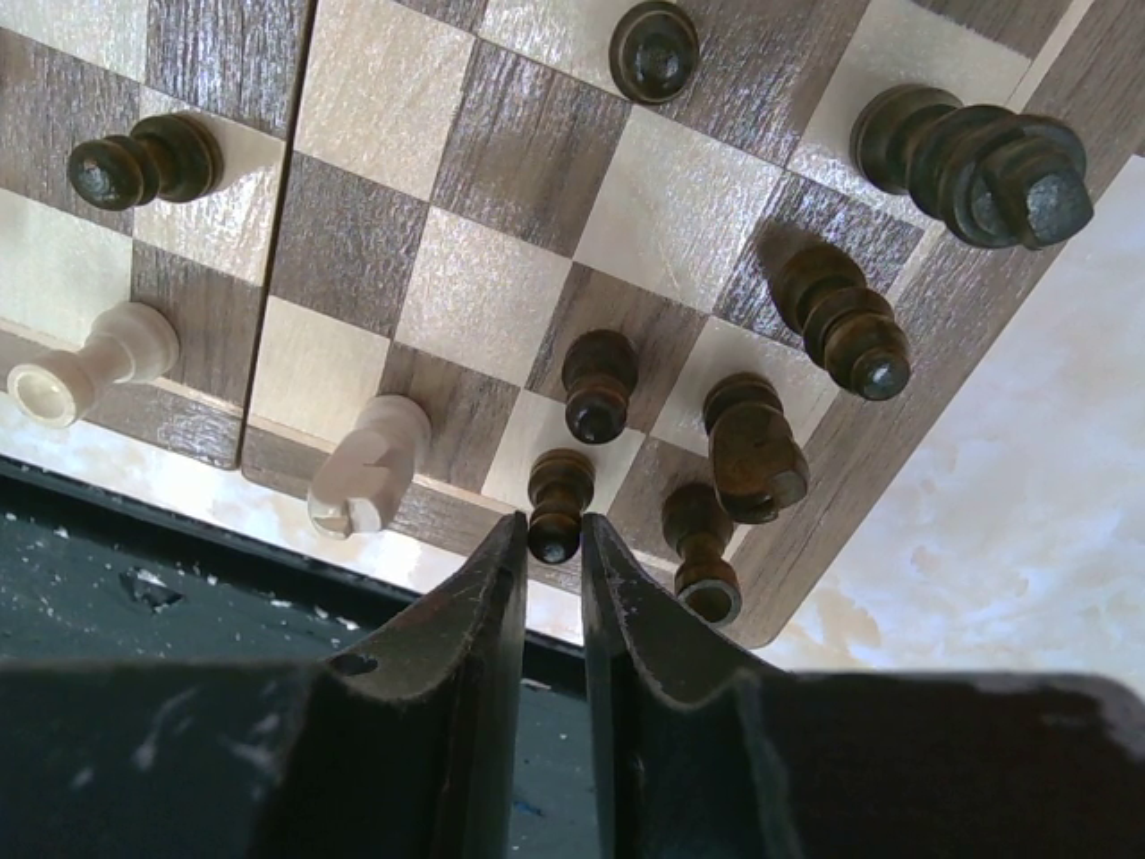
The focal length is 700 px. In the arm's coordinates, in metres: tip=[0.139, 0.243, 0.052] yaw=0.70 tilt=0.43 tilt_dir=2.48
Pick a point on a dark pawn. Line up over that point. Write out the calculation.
Dark pawn: pixel (560, 487)
Where the gripper would land: (554, 530)
Offset right in the picture ≈ 0.000 m
Offset up in the picture ≈ 0.004 m
Picture right, in the arm's axes = (cos(yaw), sin(yaw)) = (cos(0.70), sin(0.70)) = (0.765, 0.644)
Picture up, in the arm's axes = (-sin(yaw), cos(yaw)) = (-0.644, 0.765)
Move = offset right × picture right + offset up × picture up = 0.000 × (0.765, 0.644) + 0.004 × (-0.644, 0.765) = (-0.003, 0.003) m
Goal = tip + move = (0.139, 0.243) + (-0.003, 0.003) = (0.136, 0.246) m
Length of the move = √((-0.003)² + 0.003²) = 0.004 m
Lined up before the move (within 0.02 m)? 0.004 < 0.02, so yes
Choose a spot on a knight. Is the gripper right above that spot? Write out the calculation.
Knight: pixel (752, 448)
Where the gripper would land: (554, 530)
Offset right in the picture ≈ 0.037 m
Offset up in the picture ≈ 0.027 m
Picture right, in the arm's axes = (cos(yaw), sin(yaw)) = (cos(0.70), sin(0.70)) = (0.765, 0.644)
Picture up, in the arm's axes = (-sin(yaw), cos(yaw)) = (-0.644, 0.765)
Move = offset right × picture right + offset up × picture up = 0.037 × (0.765, 0.644) + 0.027 × (-0.644, 0.765) = (0.011, 0.044) m
Goal = tip + move = (0.139, 0.243) + (0.011, 0.044) = (0.150, 0.287) m
Length of the move = √(0.011² + 0.044²) = 0.045 m
Lined up (within 0.02 m)? 0.045 ≥ 0.02, so no
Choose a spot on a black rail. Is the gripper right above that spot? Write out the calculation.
Black rail: pixel (181, 559)
Where the gripper would land: (554, 530)
Offset right in the picture ≈ -0.125 m
Offset up in the picture ≈ -0.053 m
Picture right, in the arm's axes = (cos(yaw), sin(yaw)) = (cos(0.70), sin(0.70)) = (0.765, 0.644)
Picture up, in the arm's axes = (-sin(yaw), cos(yaw)) = (-0.644, 0.765)
Move = offset right × picture right + offset up × picture up = -0.125 × (0.765, 0.644) + (-0.053) × (-0.644, 0.765) = (-0.061, -0.121) m
Goal = tip + move = (0.139, 0.243) + (-0.061, -0.121) = (0.078, 0.122) m
Length of the move = √((-0.061)² + (-0.121)²) = 0.136 m
Lined up (within 0.02 m)? 0.136 ≥ 0.02, so no
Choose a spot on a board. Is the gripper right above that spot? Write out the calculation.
Board: pixel (519, 161)
Where the gripper would land: (554, 530)
Offset right in the picture ≈ -0.008 m
Offset up in the picture ≈ 0.071 m
Picture right, in the arm's axes = (cos(yaw), sin(yaw)) = (cos(0.70), sin(0.70)) = (0.765, 0.644)
Picture up, in the arm's axes = (-sin(yaw), cos(yaw)) = (-0.644, 0.765)
Move = offset right × picture right + offset up × picture up = -0.008 × (0.765, 0.644) + 0.071 × (-0.644, 0.765) = (-0.052, 0.049) m
Goal = tip + move = (0.139, 0.243) + (-0.052, 0.049) = (0.087, 0.292) m
Length of the move = √((-0.052)² + 0.049²) = 0.071 m
Lined up (within 0.02 m)? 0.071 ≥ 0.02, so no
